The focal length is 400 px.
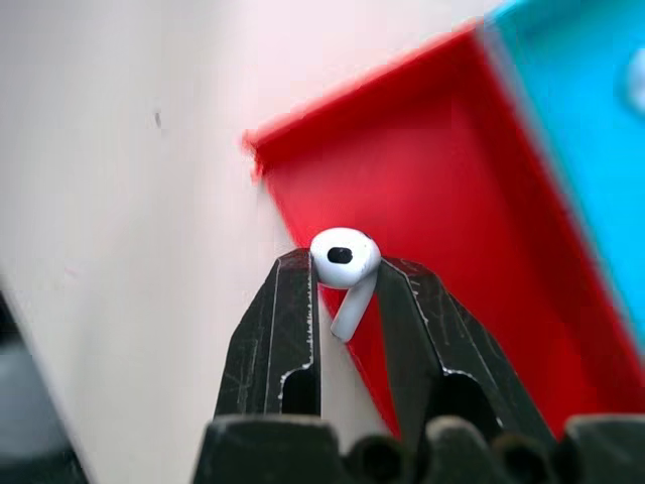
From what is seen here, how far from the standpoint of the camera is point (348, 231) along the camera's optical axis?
103mm

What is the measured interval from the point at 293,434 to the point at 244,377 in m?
0.013

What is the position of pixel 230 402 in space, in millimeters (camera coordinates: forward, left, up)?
(57, 12, -23)

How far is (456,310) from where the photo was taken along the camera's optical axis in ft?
0.241

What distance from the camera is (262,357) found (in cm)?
6.2

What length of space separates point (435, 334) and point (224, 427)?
3.7 cm

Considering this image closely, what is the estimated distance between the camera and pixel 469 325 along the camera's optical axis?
0.071m

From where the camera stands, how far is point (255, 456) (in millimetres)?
47

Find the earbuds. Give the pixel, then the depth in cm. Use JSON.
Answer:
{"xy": [343, 259], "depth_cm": 9.9}

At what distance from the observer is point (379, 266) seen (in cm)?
9.9

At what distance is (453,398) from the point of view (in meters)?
0.062

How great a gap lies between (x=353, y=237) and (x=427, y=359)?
4.3cm

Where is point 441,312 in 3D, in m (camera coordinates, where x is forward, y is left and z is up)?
(0.072, -0.023, -0.013)

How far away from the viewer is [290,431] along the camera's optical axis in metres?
0.050

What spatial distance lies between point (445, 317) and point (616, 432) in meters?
0.028
